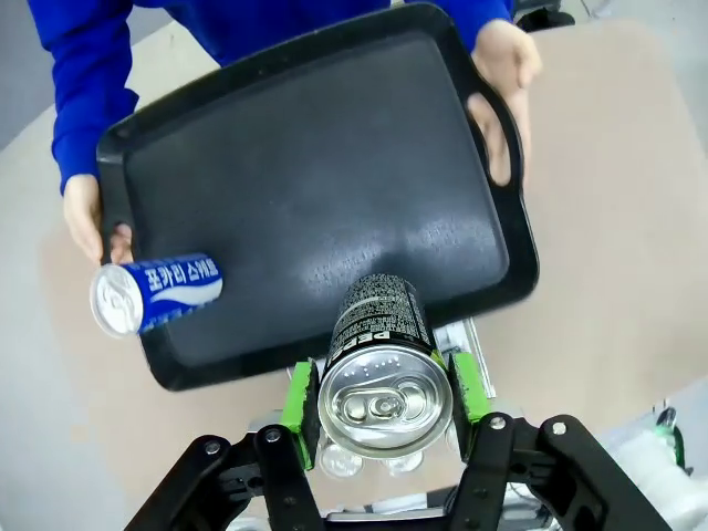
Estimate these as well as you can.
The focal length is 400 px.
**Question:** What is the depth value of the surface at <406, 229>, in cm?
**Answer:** Roughly 35.4 centimetres.

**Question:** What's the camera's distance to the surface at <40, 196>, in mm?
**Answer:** Roughly 1526 millimetres.

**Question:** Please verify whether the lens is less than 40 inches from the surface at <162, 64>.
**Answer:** No.

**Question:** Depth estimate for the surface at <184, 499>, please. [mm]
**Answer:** Roughly 85 millimetres.

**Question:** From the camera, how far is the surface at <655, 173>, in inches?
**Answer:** Roughly 18.3 inches.

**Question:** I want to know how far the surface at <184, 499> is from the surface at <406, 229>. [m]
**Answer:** Roughly 0.300 metres.

